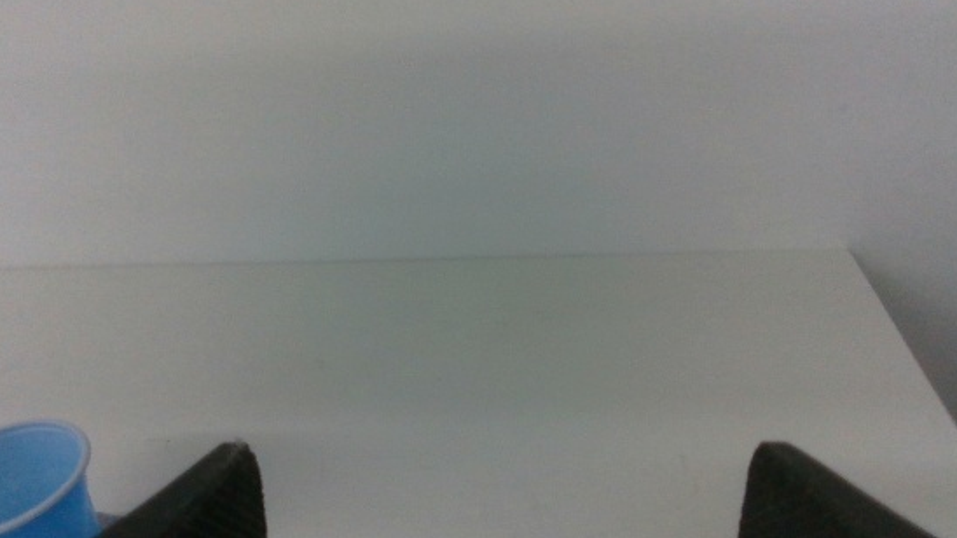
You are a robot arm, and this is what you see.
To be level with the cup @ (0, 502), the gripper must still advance 0.214 m.
